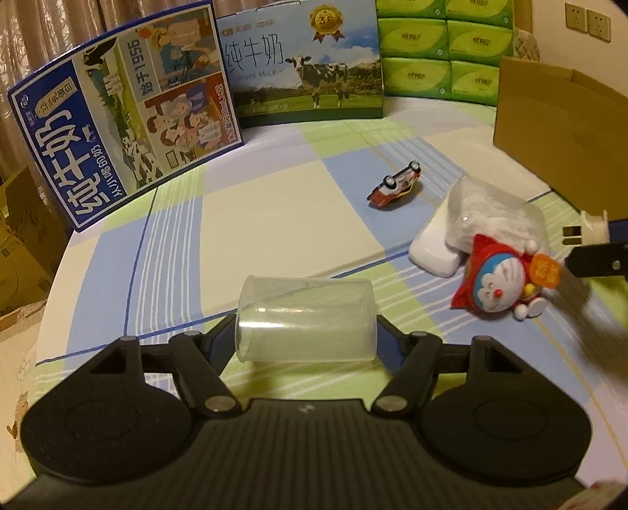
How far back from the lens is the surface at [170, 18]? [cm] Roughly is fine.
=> 24 cm.
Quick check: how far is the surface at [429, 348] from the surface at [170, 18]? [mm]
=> 400 mm.
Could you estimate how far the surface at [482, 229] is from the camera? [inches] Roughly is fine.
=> 7 in.
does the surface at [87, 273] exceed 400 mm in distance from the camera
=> No.
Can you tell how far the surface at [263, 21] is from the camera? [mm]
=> 324 mm.
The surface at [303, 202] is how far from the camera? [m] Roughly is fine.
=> 0.28 m.
